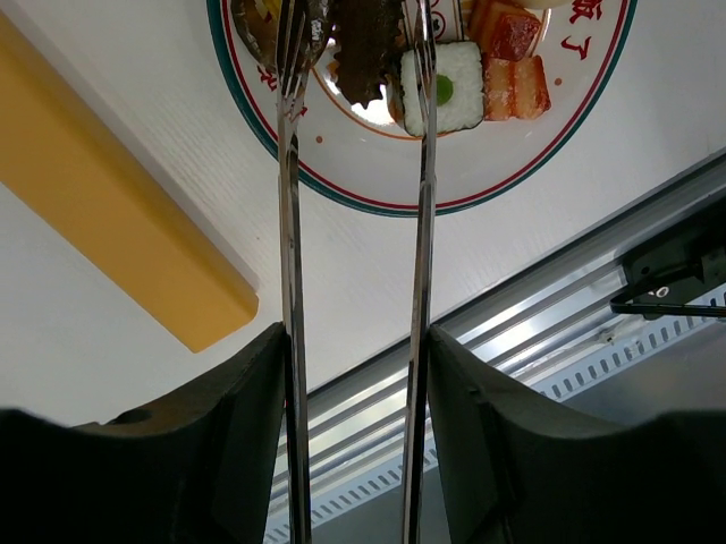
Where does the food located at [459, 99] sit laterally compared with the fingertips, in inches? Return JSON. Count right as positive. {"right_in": 1.9}
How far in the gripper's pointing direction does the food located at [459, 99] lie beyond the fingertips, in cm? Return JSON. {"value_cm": 12.5}
